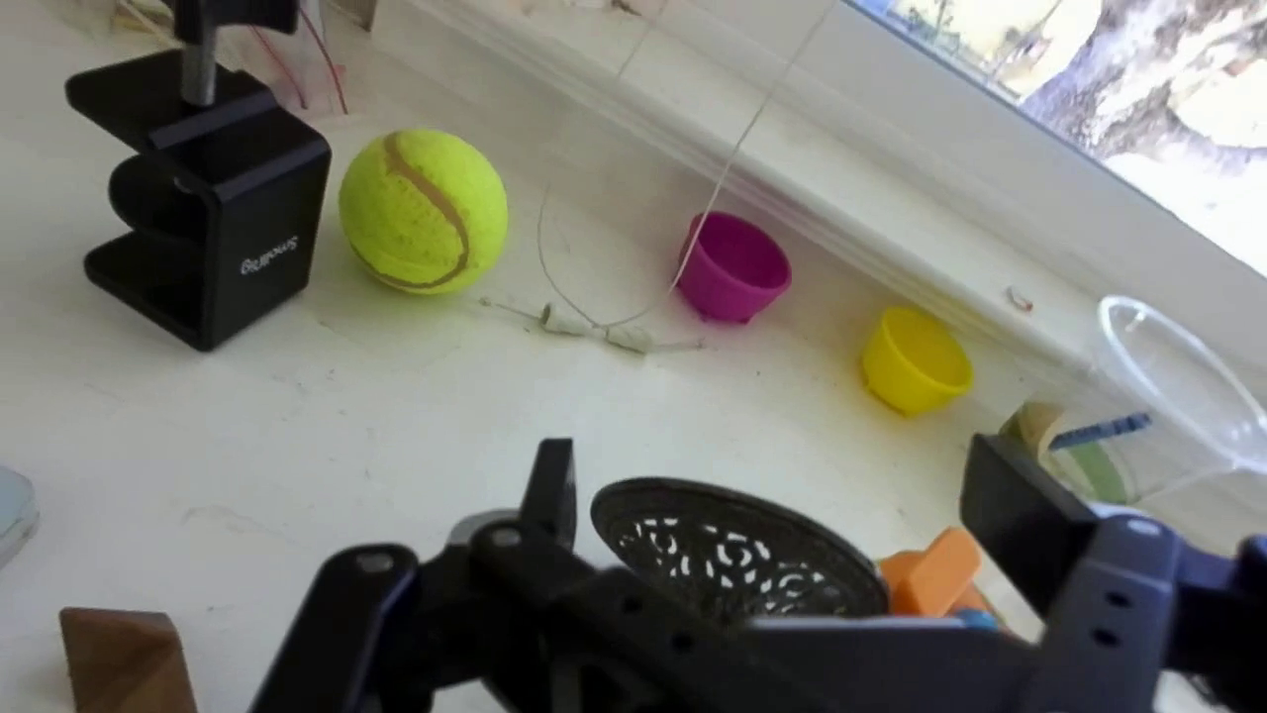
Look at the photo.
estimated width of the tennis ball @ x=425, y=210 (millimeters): 62
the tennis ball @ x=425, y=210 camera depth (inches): 10.4
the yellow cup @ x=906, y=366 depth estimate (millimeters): 384
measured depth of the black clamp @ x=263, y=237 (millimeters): 229
